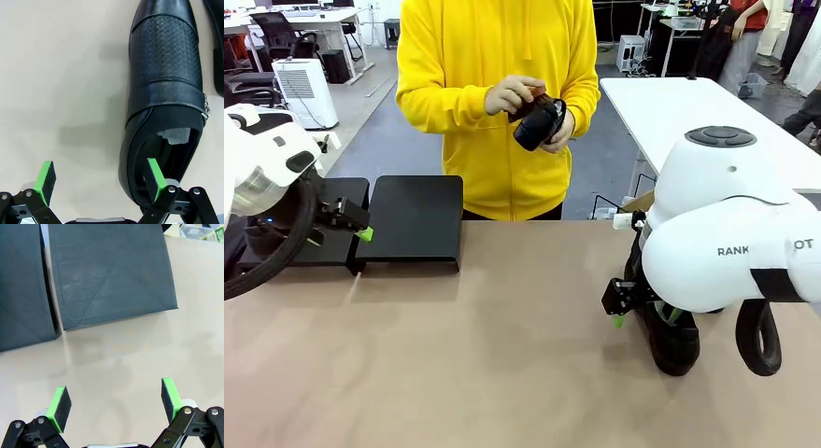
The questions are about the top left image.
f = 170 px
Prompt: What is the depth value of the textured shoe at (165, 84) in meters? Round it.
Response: About 0.14 m.

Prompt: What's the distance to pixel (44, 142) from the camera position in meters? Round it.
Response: About 0.23 m.

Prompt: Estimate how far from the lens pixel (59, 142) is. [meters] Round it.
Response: About 0.23 m.

